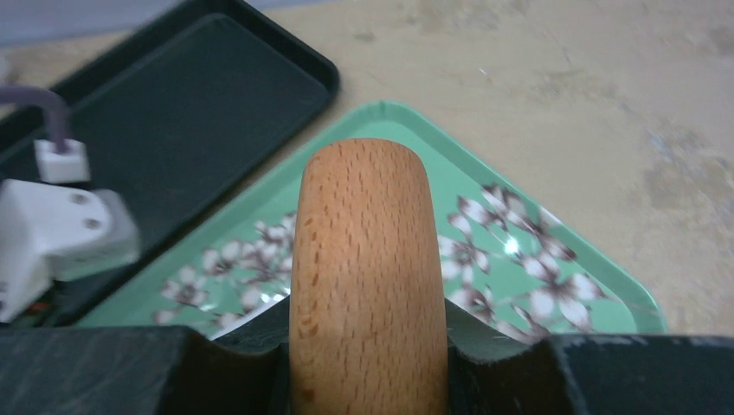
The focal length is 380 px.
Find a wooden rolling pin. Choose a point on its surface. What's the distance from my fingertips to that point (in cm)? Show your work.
Where the fingertips would meet: pixel (369, 279), depth ≈ 14.8 cm
Wooden rolling pin: pixel (368, 313), depth ≈ 7.0 cm
Forward = object depth - fingertip depth = 7.0 - 14.8 = -7.8 cm
Right of the fingertips ≈ 0.1 cm
Down from the fingertips ≈ -0.7 cm
Straight-line distance = √(forward² + right² + down²) = √((-7.8)² + 0.1² + (-0.7)²) = 7.8 cm
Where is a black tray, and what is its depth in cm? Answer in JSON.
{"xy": [197, 97], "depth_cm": 39.8}
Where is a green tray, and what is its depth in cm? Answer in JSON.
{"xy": [528, 277], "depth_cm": 29.1}
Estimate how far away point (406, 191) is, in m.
0.09
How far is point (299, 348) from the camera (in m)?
0.07
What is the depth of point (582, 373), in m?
0.03
